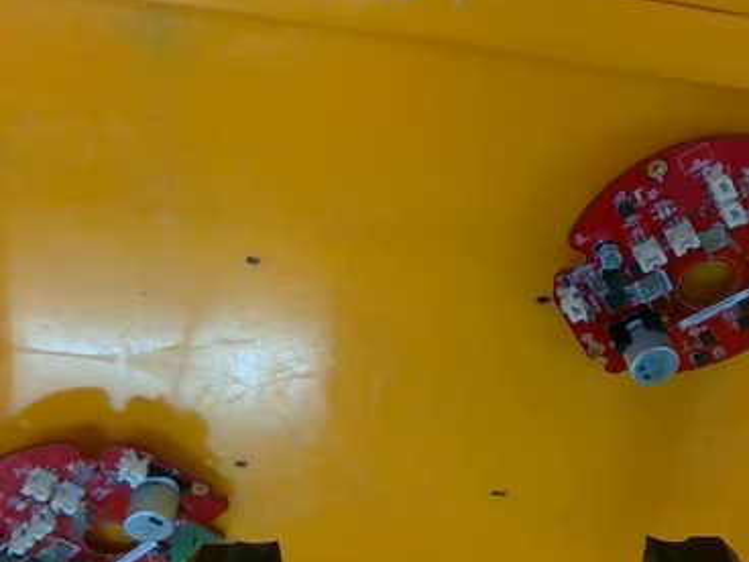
Query: Does the circuit board at pixel (711,251) need a bigger clear spot on the shelf than the silver cylindrical component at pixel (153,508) before the robot sets it down?
Result: yes
Query: If this photo were printed on thin paper, held up to a light and viewed from the back, on which side would the silver cylindrical component be: right or left?
Result: right
Query: If the circuit board at pixel (711,251) were laid flat and centered on top of the silver cylindrical component, would it overhang the edges?
Result: yes
Query: If I pad the canvas so the silver cylindrical component ends up centred, which side needs no padding, right or left?
Result: right
Query: If you covered the half of the photo that does show the circuit board at pixel (711,251), which half would stay visible, right or left?
Result: left
Query: With x increasing rightward, is the step dx from the circuit board at pixel (711,251) to the image centre positive?
Result: no
